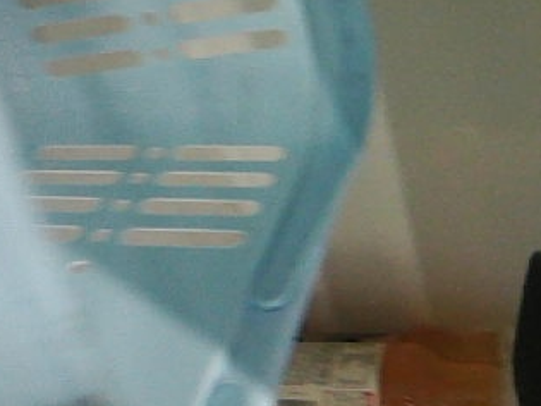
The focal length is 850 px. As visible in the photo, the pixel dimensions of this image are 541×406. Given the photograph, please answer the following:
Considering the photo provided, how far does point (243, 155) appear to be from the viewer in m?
0.34

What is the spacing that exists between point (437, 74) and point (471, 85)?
0.075ft

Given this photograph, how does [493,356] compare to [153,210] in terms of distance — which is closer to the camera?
[153,210]

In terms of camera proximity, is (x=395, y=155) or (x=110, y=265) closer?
(x=110, y=265)

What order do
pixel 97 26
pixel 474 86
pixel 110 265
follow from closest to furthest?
pixel 110 265 → pixel 97 26 → pixel 474 86

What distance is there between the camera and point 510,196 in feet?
1.86

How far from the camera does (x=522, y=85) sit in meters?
0.53

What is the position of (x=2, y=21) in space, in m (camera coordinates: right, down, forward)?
(-0.118, -0.079, 0.368)

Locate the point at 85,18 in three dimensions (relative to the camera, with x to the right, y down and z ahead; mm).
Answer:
(-79, -78, 356)

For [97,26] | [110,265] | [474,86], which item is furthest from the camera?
[474,86]

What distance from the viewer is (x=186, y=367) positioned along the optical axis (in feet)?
0.81

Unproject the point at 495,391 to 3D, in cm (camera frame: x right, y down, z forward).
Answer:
(14.5, 12.0, 56.6)

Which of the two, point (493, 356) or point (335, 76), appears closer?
point (335, 76)

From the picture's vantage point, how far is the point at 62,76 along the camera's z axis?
1.225 ft

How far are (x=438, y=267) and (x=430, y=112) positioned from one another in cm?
12.6

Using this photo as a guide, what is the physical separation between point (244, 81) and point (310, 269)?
0.303ft

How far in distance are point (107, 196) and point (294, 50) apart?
0.09 m

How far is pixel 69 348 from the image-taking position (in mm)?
120

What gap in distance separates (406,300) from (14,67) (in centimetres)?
36.7

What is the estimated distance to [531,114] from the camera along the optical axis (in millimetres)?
536

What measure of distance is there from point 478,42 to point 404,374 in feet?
0.72

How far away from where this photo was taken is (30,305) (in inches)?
4.22

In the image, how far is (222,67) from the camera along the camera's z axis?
0.34 m
